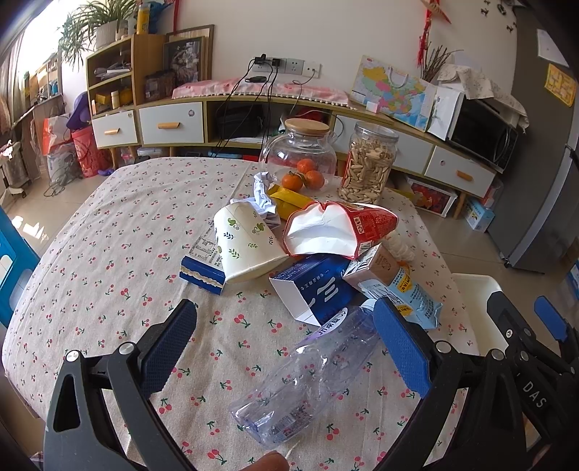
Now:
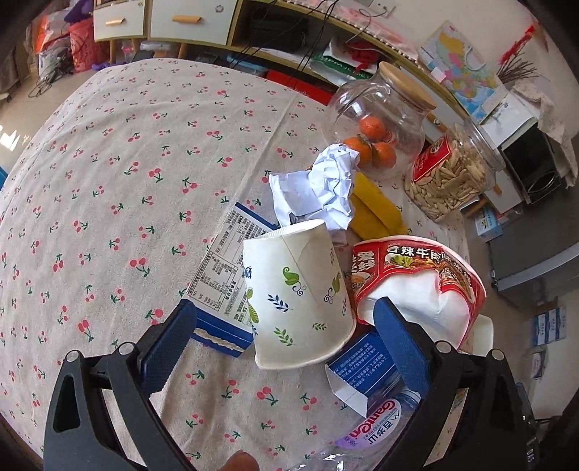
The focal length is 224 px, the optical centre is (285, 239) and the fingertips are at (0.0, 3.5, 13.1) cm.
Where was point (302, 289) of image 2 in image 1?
[238, 226]
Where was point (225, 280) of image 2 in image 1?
[209, 248]
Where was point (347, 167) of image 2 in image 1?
[260, 179]
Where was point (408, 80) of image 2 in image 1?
[299, 122]
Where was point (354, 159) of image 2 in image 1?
[265, 175]
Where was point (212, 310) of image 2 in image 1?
[201, 260]
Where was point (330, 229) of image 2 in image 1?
[263, 214]
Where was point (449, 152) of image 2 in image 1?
[350, 153]
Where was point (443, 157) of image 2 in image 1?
[349, 158]
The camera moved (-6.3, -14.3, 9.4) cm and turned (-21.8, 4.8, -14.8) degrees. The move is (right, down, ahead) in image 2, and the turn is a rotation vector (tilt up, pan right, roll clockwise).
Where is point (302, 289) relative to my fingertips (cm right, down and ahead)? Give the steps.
Same point in image 1: (238, 226)
Lens distortion: small
With the camera's turn undone = (238, 226) rotated by (21.8, -4.8, 14.8) degrees = (229, 117)
Disparity in y = 117 - 289 = -172 px
Pixels from centre = 117 - 239 = -122 px
Depth = (focal length · move down - pixels from centre · move ahead) / disparity = (224 · (-14.3) - (-122) · 9.4) / (-172) = (-3203.2 - (-1146.8)) / (-172) = -2056.4 / (-172) = 12.0 cm
Right of the camera = (x - centre x) · depth / focal length = (302 - 285) · 12.0 / 224 = 0.9 cm
Down from the camera = (y - centre y) · depth / focal length = (289 - 239) · 12.0 / 224 = 2.7 cm
Offset = (right, down, depth) - fingertips = (0.9, 2.7, 12.0) - (0.0, 3.5, 13.1) = (0.9, -0.8, -1.1) cm
Between the fingers? maybe
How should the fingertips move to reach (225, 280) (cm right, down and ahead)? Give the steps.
Same point in image 1: (209, 248)
Lens distortion: small
With the camera's turn undone = (209, 248) rotated by (21.8, -4.8, 14.8) degrees = (192, 134)
Disparity in y = 134 - 280 = -146 px
Pixels from centre = 134 - 239 = -105 px
Depth = (focal length · move down - pixels from centre · move ahead) / disparity = (224 · (-14.3) - (-105) · 9.4) / (-146) = (-3203.2 - (-987)) / (-146) = -2216.2 / (-146) = 15.2 cm
Right of the camera ≈ -4.2 cm
Down from the camera ≈ 2.9 cm
Offset = (right, down, depth) - fingertips = (-4.2, 2.9, 15.2) - (0.0, 3.5, 13.1) = (-4.2, -0.6, 2.1) cm
Between the fingers? no
